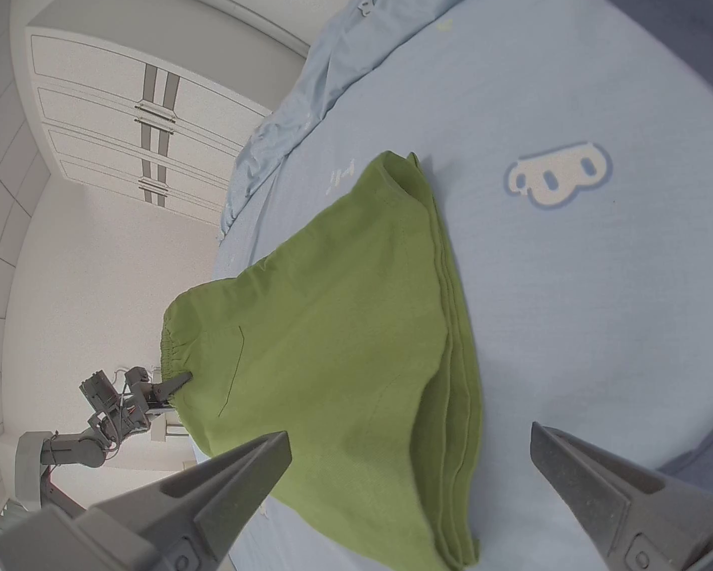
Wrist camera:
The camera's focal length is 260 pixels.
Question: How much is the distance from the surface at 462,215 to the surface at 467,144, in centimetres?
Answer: ~5.5 centimetres.

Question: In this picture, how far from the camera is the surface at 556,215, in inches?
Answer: ~3.7 inches.

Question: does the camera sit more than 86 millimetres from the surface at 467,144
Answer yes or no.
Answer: Yes.

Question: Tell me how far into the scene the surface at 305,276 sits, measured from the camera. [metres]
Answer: ~0.221 metres.

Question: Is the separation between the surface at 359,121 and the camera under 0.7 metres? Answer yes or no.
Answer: Yes.

